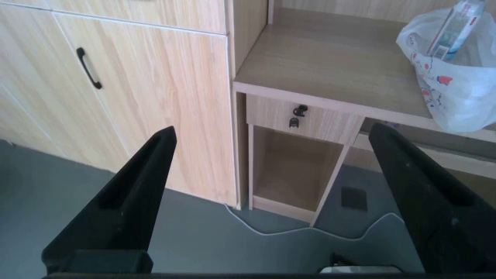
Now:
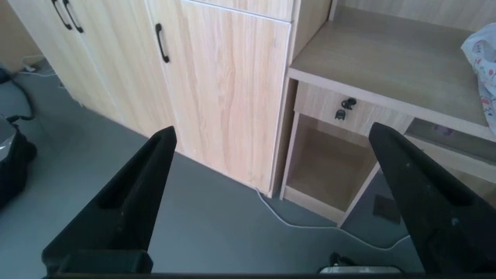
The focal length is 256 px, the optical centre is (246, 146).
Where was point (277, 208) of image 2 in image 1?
[248, 219]
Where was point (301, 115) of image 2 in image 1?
[256, 127]
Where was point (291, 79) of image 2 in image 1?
[237, 93]
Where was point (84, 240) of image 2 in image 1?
on the gripper
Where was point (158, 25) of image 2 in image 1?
[80, 49]
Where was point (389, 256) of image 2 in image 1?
[362, 246]
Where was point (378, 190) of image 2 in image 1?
[343, 183]
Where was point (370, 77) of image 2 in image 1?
[317, 81]
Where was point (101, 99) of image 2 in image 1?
[32, 134]
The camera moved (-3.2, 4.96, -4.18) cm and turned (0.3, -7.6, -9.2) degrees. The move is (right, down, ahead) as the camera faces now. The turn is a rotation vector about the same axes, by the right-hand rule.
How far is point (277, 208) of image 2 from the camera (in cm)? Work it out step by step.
Same point in image 1: (248, 219)
Lens distortion: small
With the camera's turn undone = (248, 219) rotated by (-0.3, 7.6, 9.2) degrees = (270, 223)
Disparity in y = 223 - 208 = 15 px
Pixels from centre = 223 - 146 = 77 px
Depth = (focal length * move down - pixels from centre * move ahead) / disparity = (256 * 4.96 - 77 * (-4.18)) / 15 = (1269.76 - (-321.86)) / 15 = 1591.62 / 15 = 106.1 cm
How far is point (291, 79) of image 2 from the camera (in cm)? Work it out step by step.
Same point in image 1: (237, 93)
Lens distortion: small
With the camera's turn undone = (237, 93) rotated by (-0.3, 7.6, 9.2) degrees = (279, 96)
Disparity in y = 96 - 79 = 17 px
Pixels from centre = 96 - 146 = -50 px
Depth = (focal length * move down - pixels from centre * move ahead) / disparity = (256 * 4.96 - (-50) * (-4.18)) / 17 = (1269.76 - 209) / 17 = 1060.76 / 17 = 62.4 cm
